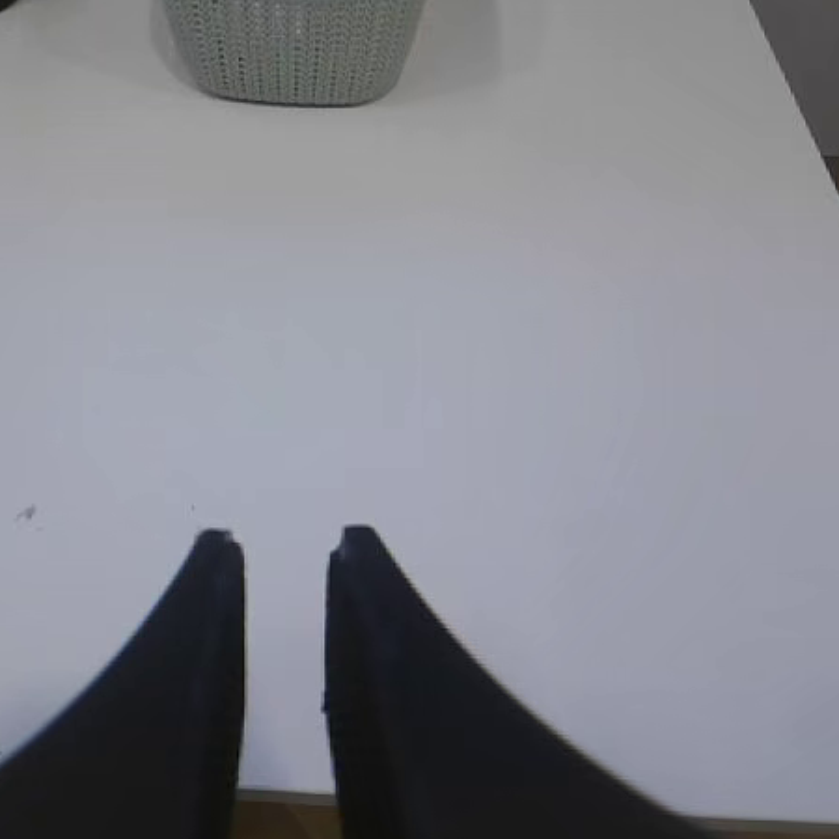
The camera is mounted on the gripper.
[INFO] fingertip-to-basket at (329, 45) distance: 16.2 inches.
